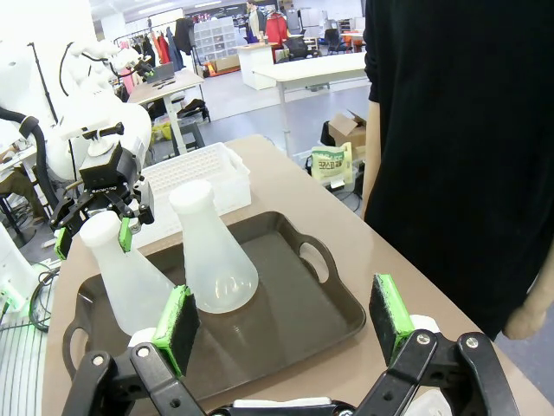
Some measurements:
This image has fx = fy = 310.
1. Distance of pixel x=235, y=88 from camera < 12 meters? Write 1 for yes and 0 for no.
1
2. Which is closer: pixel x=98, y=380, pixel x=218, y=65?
pixel x=98, y=380
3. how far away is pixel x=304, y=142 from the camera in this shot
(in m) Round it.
around 3.2 meters
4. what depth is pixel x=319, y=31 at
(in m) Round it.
around 6.0 meters
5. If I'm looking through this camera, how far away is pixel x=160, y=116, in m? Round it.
around 4.3 meters
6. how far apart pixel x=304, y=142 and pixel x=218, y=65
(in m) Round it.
around 4.2 meters
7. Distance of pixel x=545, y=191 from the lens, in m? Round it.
around 0.3 meters
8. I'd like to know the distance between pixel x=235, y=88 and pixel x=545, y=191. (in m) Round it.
around 5.9 meters
